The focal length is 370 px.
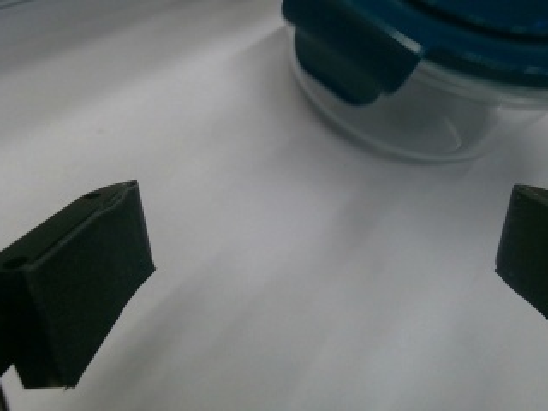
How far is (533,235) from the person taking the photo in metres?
0.079

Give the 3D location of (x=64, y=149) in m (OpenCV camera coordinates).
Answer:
(-0.081, -0.022, 0.150)

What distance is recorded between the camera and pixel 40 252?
0.206ft

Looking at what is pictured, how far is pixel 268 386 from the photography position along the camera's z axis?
0.116 m

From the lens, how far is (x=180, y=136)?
0.162 meters

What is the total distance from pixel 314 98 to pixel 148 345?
0.134 m

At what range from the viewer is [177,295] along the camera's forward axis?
0.415 feet

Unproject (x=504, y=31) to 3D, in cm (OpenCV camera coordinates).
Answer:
(7.5, -5.7, 11.6)

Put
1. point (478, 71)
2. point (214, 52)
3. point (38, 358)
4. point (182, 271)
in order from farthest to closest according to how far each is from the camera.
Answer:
point (214, 52) > point (182, 271) > point (478, 71) > point (38, 358)

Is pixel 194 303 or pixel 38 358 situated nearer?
pixel 38 358

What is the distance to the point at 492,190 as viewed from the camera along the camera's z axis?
174 millimetres

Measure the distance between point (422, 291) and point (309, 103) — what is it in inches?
4.09

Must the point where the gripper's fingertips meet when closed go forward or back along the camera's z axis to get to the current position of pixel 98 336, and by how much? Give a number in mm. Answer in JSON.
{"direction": "back", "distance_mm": 36}

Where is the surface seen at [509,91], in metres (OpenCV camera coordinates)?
(0.076, -0.037, 0.114)

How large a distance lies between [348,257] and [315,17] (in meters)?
0.087

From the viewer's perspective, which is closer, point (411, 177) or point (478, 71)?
point (478, 71)

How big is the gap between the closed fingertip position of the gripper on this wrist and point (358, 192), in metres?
0.055

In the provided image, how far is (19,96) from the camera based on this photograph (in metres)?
0.160

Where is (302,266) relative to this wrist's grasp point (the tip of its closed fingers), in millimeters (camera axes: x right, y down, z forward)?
(-6, 21, 28)

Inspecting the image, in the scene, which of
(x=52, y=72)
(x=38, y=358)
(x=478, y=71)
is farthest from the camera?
(x=52, y=72)

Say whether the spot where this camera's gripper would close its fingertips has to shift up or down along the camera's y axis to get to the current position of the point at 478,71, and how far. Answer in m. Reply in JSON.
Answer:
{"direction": "up", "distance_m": 0.044}

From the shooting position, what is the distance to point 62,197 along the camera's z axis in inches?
5.47

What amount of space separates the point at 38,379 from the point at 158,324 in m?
0.057

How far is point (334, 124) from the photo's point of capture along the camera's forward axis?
0.595ft

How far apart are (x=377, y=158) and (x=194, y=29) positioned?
0.119m

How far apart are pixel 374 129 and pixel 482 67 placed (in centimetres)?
7.4

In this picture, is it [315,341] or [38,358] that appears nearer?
[38,358]
